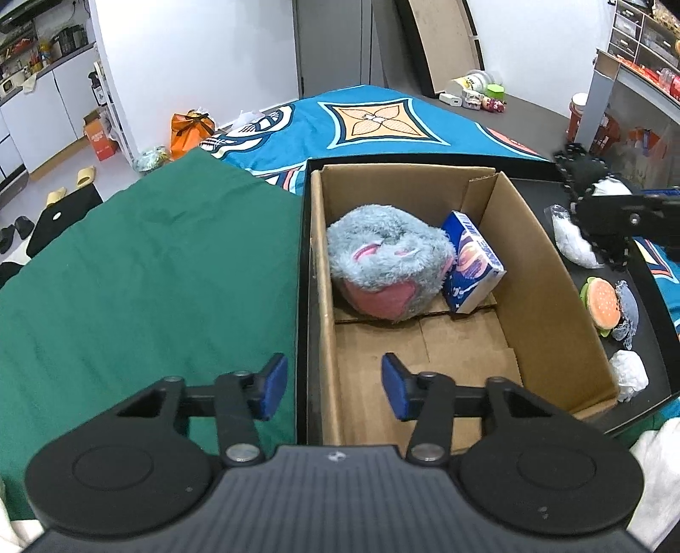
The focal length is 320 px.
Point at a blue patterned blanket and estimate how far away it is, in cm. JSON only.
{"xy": [374, 123], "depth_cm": 49.6}
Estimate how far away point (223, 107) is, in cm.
129.4
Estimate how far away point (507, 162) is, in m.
0.366
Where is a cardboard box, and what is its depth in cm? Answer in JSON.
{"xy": [531, 264], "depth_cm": 20.2}
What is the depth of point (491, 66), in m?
0.771
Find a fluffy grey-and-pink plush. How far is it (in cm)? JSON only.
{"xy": [389, 264], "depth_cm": 20.6}
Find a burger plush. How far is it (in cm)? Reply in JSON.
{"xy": [601, 304], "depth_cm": 22.9}
